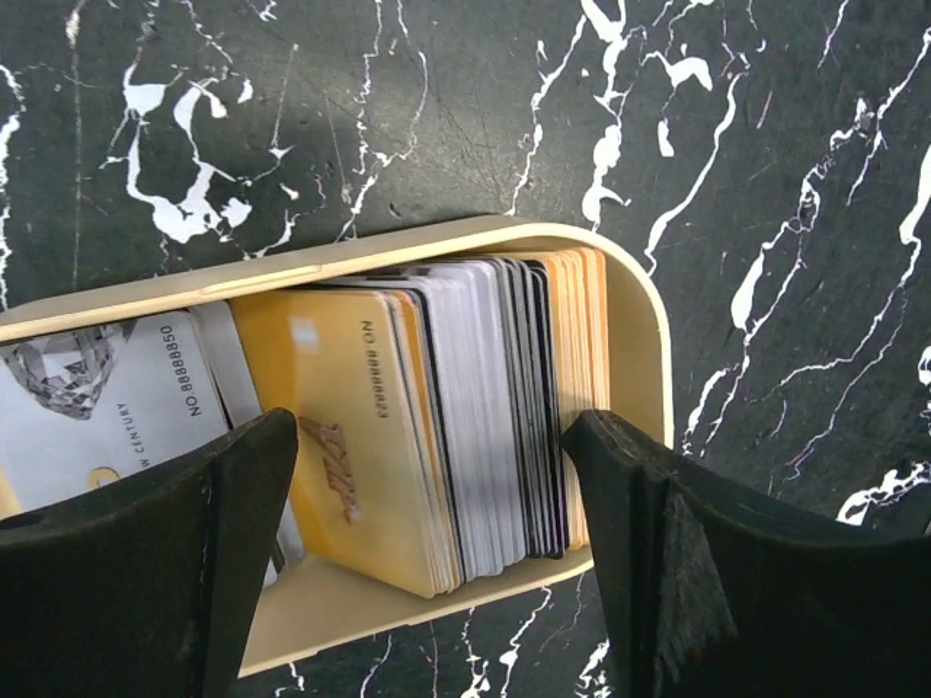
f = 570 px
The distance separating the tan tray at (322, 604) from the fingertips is 7 cm.
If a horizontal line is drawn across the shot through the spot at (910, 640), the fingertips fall above it.
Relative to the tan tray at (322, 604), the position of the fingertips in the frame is higher.
